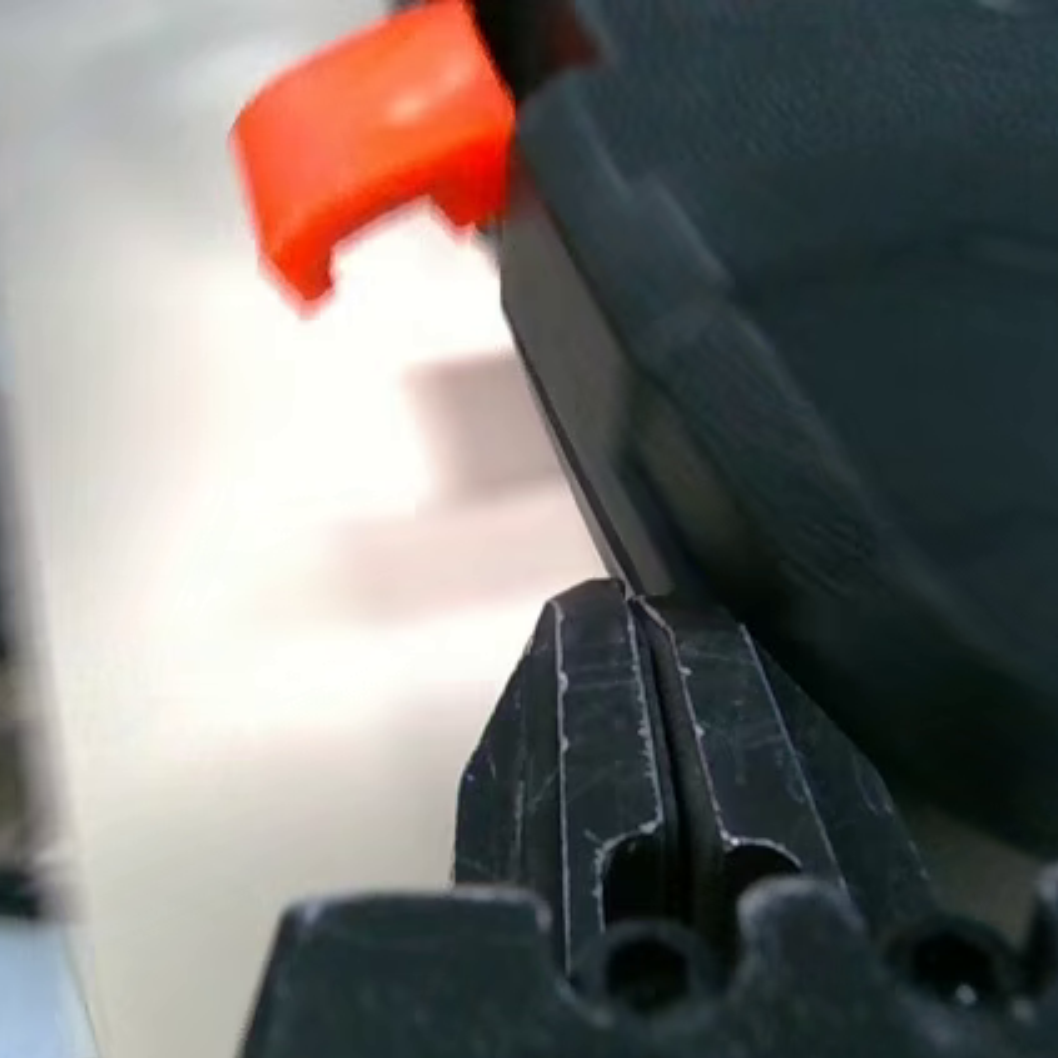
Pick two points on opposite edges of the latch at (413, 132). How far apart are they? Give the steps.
Physical size ≈ 3.6 cm
Edges: (252, 210), (507, 88)
Apparent size = √((507 - 252)² + (210 - 88)²) = 283 px
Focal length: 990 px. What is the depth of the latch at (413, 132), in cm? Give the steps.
Distance = focal length × physical size / apparent size = 990 × 3.6 / 283 = 12.6 cm
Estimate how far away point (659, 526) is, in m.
0.106
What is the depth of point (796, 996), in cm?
4.8
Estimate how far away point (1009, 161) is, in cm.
11.0
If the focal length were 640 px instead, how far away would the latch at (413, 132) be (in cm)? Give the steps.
Distance = focal length × physical size / apparent size = 640 × 3.6 / 283 = 8.1 cm
